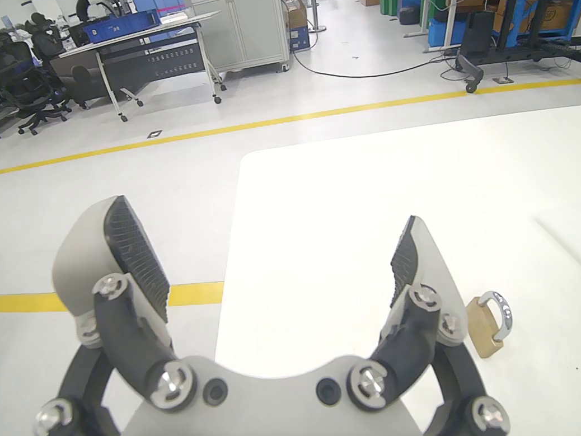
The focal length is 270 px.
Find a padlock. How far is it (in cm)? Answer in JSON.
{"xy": [485, 328], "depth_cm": 22.4}
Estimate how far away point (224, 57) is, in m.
3.030
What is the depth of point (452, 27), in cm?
248.9
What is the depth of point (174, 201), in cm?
167.9
